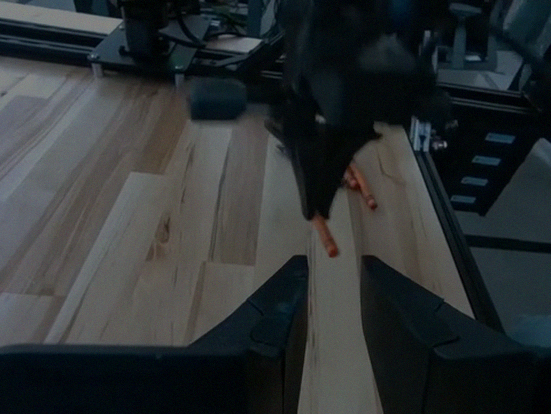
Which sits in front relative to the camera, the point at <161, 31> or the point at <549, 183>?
That's the point at <161, 31>.

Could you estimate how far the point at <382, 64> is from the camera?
Approximately 179 mm.

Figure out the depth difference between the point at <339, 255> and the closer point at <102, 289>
43 mm.

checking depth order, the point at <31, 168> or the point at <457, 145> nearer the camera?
Pretty sure it's the point at <31, 168>.

